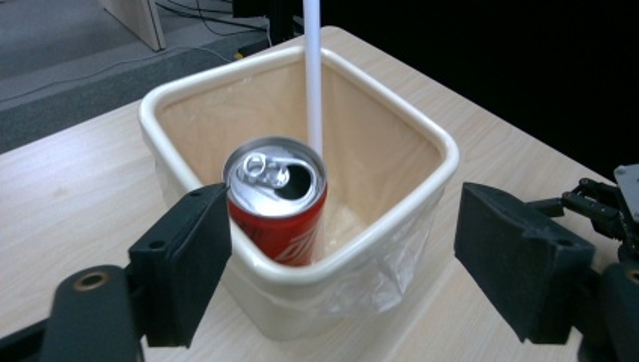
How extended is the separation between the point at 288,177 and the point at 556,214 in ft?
1.048

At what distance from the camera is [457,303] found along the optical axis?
0.300 meters

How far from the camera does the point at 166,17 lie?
5.623 ft

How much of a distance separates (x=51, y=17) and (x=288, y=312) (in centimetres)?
210.8

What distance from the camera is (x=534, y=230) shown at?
0.233 ft

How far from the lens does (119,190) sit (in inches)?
12.89

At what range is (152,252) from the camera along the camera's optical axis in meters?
0.064

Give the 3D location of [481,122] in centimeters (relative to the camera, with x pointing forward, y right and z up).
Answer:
(47.1, 23.4, 8.4)

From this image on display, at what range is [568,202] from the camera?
0.330 metres

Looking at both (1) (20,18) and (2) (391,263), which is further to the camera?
(1) (20,18)

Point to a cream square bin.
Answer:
(380, 249)

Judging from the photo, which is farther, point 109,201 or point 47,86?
point 47,86

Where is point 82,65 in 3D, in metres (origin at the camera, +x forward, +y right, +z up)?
(1.402, -1.026, 0.500)

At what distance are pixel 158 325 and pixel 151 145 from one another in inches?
5.42

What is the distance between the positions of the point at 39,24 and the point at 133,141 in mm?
1771

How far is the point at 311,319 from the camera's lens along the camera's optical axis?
242 millimetres

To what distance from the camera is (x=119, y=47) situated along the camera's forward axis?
1514 mm

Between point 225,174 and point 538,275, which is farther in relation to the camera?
point 225,174
